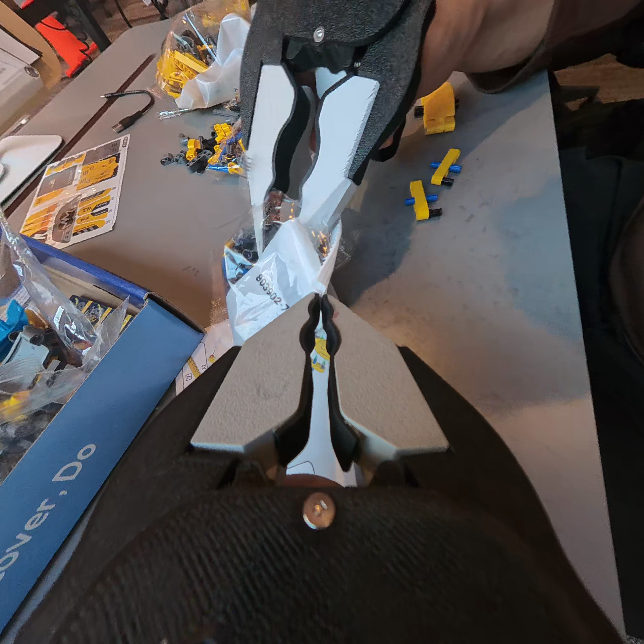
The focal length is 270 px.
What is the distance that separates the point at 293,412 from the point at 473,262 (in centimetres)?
17.1

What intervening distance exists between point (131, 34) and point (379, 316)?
83.5cm

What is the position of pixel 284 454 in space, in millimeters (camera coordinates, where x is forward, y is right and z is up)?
(72, -10, -36)

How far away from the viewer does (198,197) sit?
27.8cm

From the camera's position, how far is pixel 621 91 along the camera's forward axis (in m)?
1.08

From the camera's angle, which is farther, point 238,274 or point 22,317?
point 22,317

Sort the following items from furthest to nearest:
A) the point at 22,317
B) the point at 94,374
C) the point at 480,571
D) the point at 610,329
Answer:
1. the point at 610,329
2. the point at 22,317
3. the point at 94,374
4. the point at 480,571

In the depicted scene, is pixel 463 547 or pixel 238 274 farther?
pixel 238 274

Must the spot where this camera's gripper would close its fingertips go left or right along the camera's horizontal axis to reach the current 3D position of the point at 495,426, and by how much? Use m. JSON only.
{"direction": "right", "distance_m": 0.091}

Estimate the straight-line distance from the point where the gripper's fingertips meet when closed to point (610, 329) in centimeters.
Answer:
26.4

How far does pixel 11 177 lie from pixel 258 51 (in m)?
0.46

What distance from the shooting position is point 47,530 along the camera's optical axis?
142 mm

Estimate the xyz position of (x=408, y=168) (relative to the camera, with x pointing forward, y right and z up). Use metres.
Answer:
(0.235, 0.075, 0.133)

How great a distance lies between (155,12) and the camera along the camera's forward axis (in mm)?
2829

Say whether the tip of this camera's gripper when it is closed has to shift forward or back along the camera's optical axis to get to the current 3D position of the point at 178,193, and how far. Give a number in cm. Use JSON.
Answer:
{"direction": "forward", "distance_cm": 13.5}

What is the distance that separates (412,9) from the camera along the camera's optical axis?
0.11 metres

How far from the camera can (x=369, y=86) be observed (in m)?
0.12

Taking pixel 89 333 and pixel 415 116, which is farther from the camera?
pixel 415 116

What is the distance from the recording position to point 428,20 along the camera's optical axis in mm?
113

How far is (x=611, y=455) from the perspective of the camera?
208 millimetres

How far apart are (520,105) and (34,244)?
0.41 meters

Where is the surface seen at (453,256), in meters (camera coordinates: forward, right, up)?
(0.190, 0.093, 0.046)

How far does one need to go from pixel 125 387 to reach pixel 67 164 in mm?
401

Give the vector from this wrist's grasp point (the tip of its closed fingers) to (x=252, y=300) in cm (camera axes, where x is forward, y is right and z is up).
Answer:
(1.1, -4.2, -0.2)

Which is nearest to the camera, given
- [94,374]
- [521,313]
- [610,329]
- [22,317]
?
[94,374]

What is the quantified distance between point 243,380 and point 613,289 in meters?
0.32

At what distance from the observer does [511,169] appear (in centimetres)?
21.2
